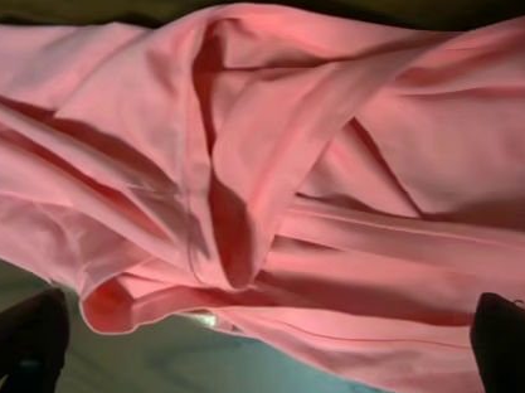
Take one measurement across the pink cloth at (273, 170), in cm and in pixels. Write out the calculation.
Real size ≈ 17.8 cm
Edges: (273, 344), (274, 6)
Apparent size = √((274 − 273)² + (344 − 6)²) = 338 px
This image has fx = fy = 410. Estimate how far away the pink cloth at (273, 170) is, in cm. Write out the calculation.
Depth = focal length × real size ÷ apparent size = 410 × 17.8 ÷ 338 = 21.6 cm
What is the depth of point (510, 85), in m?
0.17
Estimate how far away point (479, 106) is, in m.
0.18
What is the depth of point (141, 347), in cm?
28.8
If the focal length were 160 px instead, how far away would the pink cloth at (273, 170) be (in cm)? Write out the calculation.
Depth = focal length × real size ÷ apparent size = 160 × 17.8 ÷ 338 = 8.4 cm
